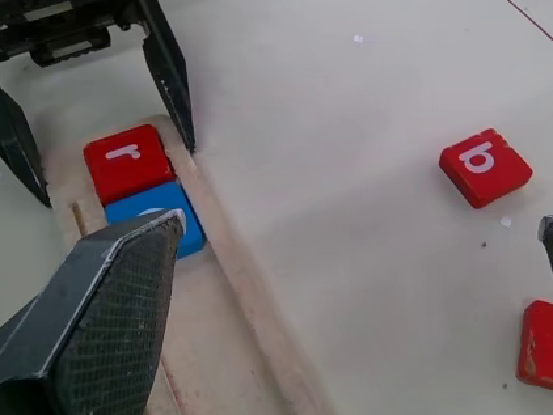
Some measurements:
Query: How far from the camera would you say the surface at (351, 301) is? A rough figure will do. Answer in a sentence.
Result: The estimated depth of the surface at (351, 301) from the camera is 195 millimeters.
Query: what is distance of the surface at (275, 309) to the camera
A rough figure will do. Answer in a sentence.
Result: The distance from the camera to the surface at (275, 309) is 194 millimeters.
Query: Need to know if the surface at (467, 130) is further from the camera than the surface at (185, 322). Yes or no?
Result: yes
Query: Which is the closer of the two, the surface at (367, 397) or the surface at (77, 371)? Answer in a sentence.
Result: When the surface at (367, 397) and the surface at (77, 371) are compared by distance to the camera, the closer is the surface at (77, 371).
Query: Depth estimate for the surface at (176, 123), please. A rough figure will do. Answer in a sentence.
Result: The camera is separated from the surface at (176, 123) by 239 millimeters.
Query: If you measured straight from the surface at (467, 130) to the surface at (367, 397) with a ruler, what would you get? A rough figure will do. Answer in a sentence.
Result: The distance from the surface at (467, 130) to the surface at (367, 397) is 131 millimeters.
